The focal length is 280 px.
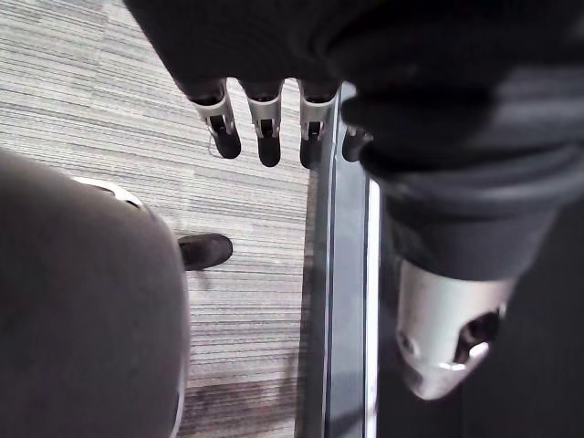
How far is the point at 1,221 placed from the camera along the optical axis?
10.1cm

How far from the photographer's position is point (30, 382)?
0.096m

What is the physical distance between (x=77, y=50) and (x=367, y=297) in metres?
0.708

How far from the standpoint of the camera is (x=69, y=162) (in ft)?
1.606

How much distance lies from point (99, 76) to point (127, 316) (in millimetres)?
580

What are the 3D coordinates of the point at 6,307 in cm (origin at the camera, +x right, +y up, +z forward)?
(-10.2, -2.8, 9.5)

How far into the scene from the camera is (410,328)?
90mm

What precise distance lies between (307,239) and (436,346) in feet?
1.795

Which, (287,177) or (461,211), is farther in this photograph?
(287,177)

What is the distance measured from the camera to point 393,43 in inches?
1.99

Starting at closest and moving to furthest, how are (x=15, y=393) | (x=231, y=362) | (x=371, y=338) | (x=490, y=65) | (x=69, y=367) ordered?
(x=490, y=65) < (x=15, y=393) < (x=69, y=367) < (x=371, y=338) < (x=231, y=362)

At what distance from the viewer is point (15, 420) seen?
8.9cm

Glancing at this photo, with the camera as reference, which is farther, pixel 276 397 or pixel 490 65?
pixel 276 397

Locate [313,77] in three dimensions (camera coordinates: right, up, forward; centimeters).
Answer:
(0.4, 4.9, 9.1)

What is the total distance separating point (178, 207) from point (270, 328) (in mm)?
307

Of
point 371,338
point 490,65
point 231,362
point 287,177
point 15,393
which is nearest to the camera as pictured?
point 490,65

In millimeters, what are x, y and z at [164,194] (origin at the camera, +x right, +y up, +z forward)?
(-263, 63, 538)

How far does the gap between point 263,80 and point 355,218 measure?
0.452 metres

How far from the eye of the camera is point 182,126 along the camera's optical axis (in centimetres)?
56.8

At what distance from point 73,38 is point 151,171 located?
28.4 cm

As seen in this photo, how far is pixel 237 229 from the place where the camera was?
22.82 inches

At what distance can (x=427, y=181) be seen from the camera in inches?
2.41

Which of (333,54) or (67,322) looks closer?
(333,54)
